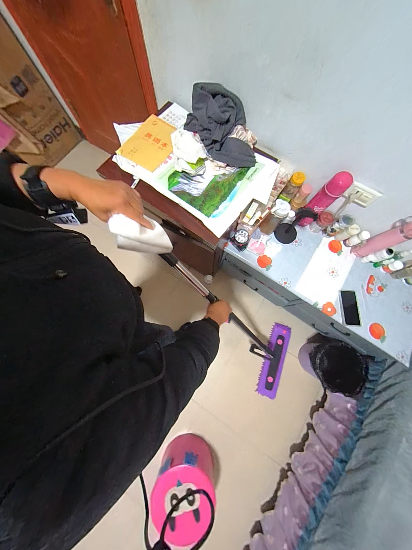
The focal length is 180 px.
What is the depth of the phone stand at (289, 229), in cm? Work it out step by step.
Opposite edges: (278, 241), (311, 209)
Physical span parallel to the image plane ≈ 21.5 cm
Span in pixels = √((311 − 278)² + (241 − 209)²) = 46 px
Depth = focal length × physical span / span in pixels = 180 × 21.5 / 46 = 84.1 cm
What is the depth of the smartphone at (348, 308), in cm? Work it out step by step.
Opposite edges: (346, 290), (352, 326)
Physical span parallel to the image plane ≈ 17.4 cm
Span in pixels = √((352 − 346)² + (326 − 290)²) = 36 px
Depth = focal length × physical span / span in pixels = 180 × 17.4 / 36 = 87.0 cm
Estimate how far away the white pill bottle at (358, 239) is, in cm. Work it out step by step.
Opposite edges: (344, 246), (369, 233)
Physical span parallel to the image plane ≈ 14.0 cm
Span in pixels = √((369 − 344)² + (246 − 233)²) = 28 px
Depth = focal length × physical span / span in pixels = 180 × 14.0 / 28 = 90.0 cm
